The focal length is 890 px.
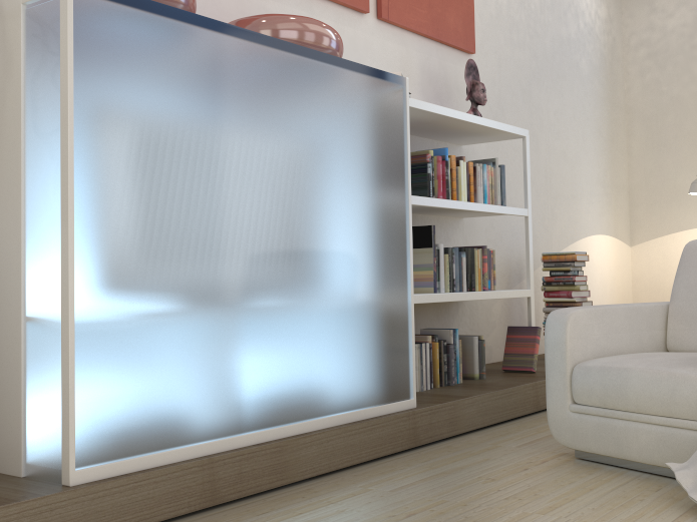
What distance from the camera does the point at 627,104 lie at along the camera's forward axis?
764 cm

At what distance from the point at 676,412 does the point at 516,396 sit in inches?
56.6

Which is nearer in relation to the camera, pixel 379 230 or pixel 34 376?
pixel 34 376

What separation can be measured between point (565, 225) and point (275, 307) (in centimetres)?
399

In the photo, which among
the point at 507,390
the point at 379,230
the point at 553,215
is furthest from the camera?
the point at 553,215

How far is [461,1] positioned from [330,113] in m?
2.44

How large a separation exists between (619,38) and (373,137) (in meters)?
4.84

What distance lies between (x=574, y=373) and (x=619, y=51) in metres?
4.99

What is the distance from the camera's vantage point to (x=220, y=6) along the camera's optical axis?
12.6 ft

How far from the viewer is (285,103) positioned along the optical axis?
10.3 ft

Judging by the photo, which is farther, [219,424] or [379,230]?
[379,230]

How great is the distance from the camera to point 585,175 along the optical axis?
6.90 m

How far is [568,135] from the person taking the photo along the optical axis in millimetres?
6675

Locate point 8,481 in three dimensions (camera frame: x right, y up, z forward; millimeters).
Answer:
(-941, -610, 2509)

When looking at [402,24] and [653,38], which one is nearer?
[402,24]

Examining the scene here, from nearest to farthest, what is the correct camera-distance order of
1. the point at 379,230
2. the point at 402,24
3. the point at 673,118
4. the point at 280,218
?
the point at 280,218 → the point at 379,230 → the point at 402,24 → the point at 673,118

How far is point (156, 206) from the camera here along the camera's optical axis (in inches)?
105

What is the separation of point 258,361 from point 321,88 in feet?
3.42

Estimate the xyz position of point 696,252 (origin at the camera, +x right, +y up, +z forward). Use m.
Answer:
(1.45, 0.03, 3.67)

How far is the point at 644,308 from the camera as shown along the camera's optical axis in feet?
12.0

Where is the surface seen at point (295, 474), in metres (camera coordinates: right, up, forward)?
(-0.18, -0.73, 3.08)

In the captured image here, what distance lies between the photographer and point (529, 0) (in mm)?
6231

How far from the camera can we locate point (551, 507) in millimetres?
2695
